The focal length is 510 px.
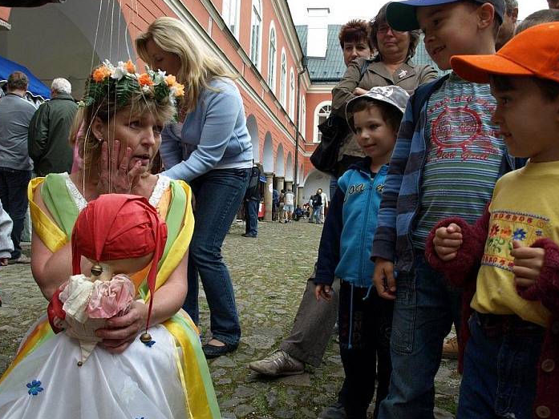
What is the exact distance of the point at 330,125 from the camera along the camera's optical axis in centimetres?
295

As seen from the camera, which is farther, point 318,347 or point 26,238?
point 26,238

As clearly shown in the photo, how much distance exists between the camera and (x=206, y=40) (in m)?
12.9

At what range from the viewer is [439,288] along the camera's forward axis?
5.62 ft

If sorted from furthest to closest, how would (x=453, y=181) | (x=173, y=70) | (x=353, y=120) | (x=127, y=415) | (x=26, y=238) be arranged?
1. (x=26, y=238)
2. (x=173, y=70)
3. (x=353, y=120)
4. (x=453, y=181)
5. (x=127, y=415)

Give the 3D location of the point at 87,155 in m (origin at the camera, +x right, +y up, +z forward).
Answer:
(-0.71, 0.20, 1.90)

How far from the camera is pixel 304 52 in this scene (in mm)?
38407

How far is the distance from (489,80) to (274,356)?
1.96m

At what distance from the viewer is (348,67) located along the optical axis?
315 centimetres

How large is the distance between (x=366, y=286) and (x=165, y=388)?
3.13 feet

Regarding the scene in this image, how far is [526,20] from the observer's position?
6.95 ft

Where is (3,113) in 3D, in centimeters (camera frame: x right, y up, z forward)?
(-327, 114, 605)

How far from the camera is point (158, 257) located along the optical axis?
4.73 feet

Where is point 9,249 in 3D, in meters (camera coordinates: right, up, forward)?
(-1.49, -0.22, 2.81)

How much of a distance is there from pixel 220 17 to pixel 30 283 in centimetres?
1103

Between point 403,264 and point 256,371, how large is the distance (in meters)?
1.36

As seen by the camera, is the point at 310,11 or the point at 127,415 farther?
the point at 310,11

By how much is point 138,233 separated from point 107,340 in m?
0.31

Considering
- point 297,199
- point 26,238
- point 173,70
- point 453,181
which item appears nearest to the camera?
point 453,181

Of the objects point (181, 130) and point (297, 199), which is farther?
point (297, 199)

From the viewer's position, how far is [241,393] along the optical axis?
8.52ft

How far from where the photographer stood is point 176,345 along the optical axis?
160cm

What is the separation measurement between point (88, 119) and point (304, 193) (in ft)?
128
